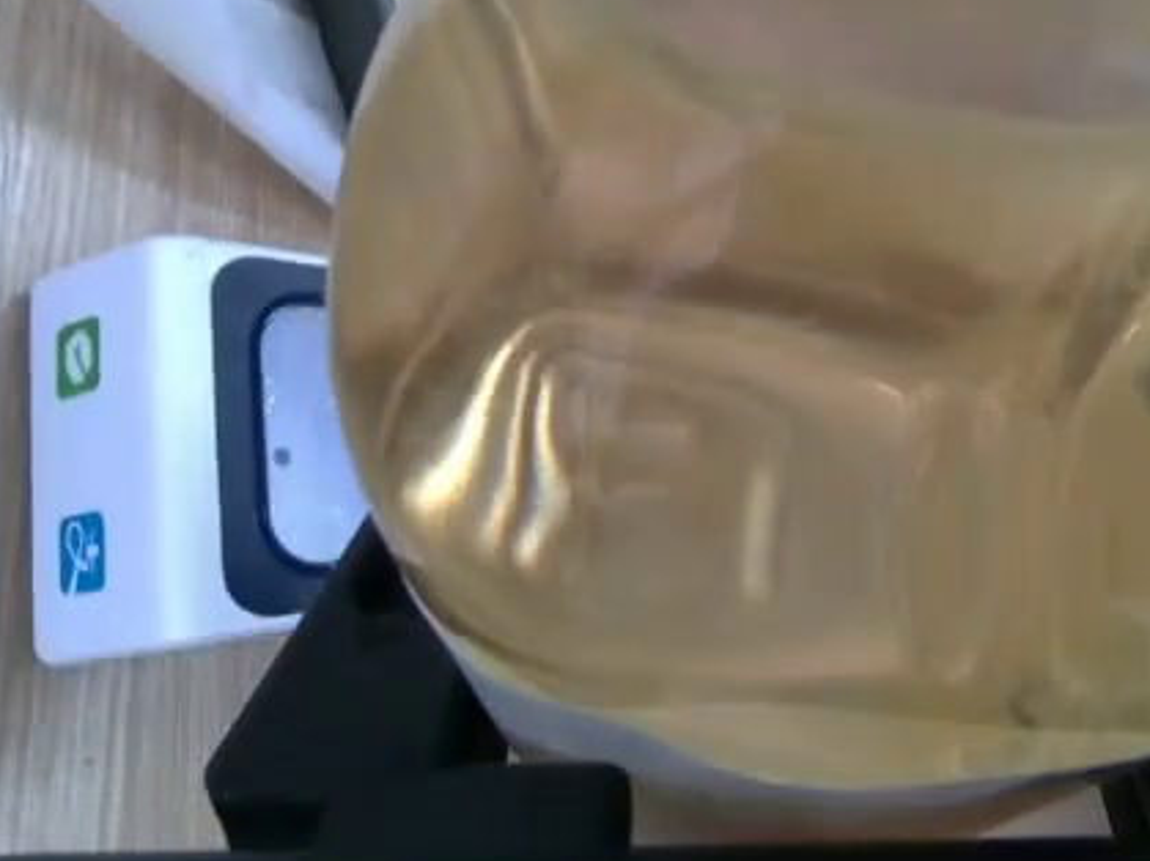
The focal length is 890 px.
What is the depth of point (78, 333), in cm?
20.3
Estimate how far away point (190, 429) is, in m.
0.192
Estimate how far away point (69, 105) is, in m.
0.237
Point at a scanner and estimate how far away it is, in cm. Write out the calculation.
Pixel: (171, 478)
Opposite edges: (183, 238), (203, 643)
Apparent span = √((203 - 183)² + (643 - 238)²) = 405 px
Actual span ≈ 8.9 cm
Depth = focal length × actual span / apparent span = 890 × 8.9 / 405 = 19.6 cm
